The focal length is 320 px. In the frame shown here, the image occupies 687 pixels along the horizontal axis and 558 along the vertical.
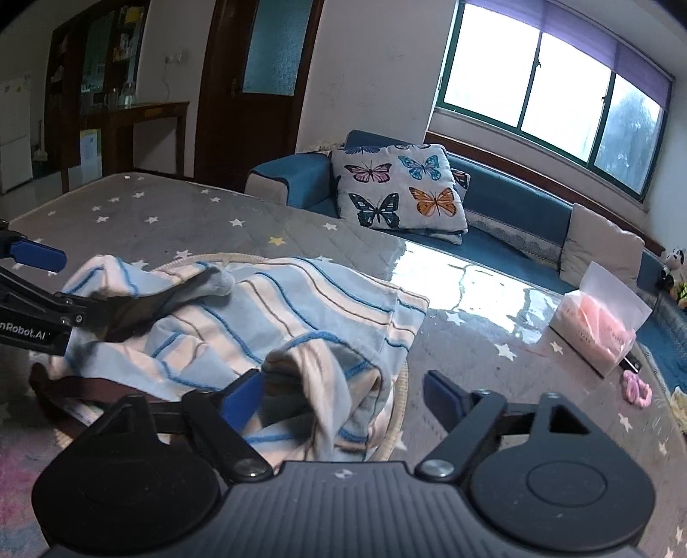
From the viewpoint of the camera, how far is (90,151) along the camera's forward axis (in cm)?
286.8

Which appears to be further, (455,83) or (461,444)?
(455,83)

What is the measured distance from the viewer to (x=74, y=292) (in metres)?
0.166

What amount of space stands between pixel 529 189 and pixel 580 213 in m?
0.341

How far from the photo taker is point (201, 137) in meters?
2.013

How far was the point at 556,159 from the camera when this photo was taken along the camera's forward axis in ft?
6.018

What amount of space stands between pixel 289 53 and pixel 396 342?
2.516 metres

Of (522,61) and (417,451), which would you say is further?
(522,61)

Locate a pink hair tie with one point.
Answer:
(637, 386)

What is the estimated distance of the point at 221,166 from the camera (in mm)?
2234

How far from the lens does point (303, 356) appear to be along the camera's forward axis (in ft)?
0.444

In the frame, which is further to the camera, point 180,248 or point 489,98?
point 489,98

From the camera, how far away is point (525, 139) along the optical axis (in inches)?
73.31

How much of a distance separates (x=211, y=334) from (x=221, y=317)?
0.70 inches

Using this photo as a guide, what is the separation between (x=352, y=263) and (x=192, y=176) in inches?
92.37

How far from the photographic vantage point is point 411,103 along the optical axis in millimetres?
1575

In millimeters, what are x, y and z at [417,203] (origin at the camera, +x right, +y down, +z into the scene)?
(334, -426, 1364)

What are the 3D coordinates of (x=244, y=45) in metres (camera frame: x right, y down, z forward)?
(-0.752, -1.921, 1.772)
